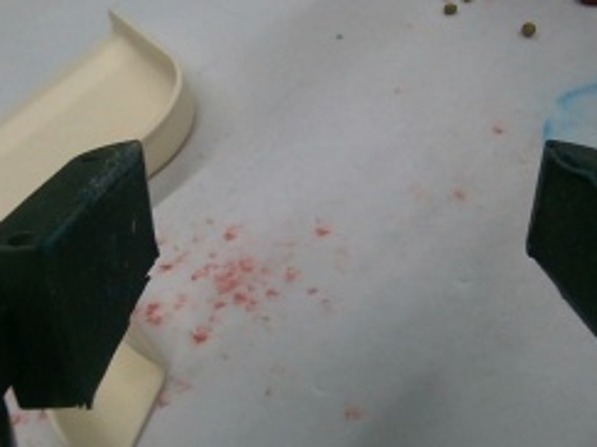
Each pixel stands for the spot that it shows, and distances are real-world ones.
> I'm wondering how far the point at column 170, row 254 is from the point at column 6, row 40.
approx. 20.0 cm
> the point at column 30, row 45 or the point at column 288, row 224 nearer to camera
the point at column 288, row 224
> Along the viewing direction, how far away is the point at column 156, row 138?
approx. 19.7 cm
> camera to the point at column 554, row 337 distance pls
approx. 13.8 cm
> How far from the camera would you say the point at column 217, row 445 is?
approx. 14.6 cm
> Where along the depth axis is the point at column 6, row 40, counting from the camera?
approx. 29.8 cm
> Estimate how far the point at column 554, row 337 lies from the point at column 288, row 224 in the physical scene.
approx. 8.6 cm
> Based on this photo, what's the distance between the point at column 217, row 445 and the point at column 156, row 138?
approx. 10.9 cm
